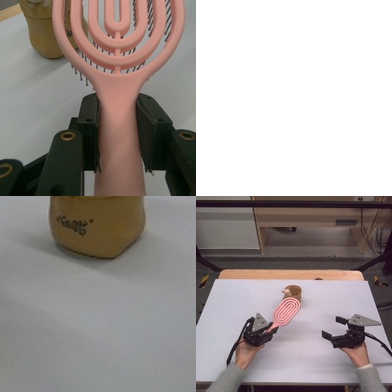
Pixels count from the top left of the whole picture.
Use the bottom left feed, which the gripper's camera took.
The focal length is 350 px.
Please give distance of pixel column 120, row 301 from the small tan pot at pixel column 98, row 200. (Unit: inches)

Approx. 3.1 inches

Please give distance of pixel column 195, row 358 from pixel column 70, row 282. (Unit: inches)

Approx. 4.4 inches

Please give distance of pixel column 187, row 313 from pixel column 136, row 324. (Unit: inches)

Approx. 1.4 inches

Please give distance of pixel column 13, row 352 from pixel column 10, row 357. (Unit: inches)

Approx. 0.2 inches

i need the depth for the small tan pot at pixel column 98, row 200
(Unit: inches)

Approx. 11.0 inches

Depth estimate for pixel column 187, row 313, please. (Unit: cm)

Approx. 26.2 centimeters

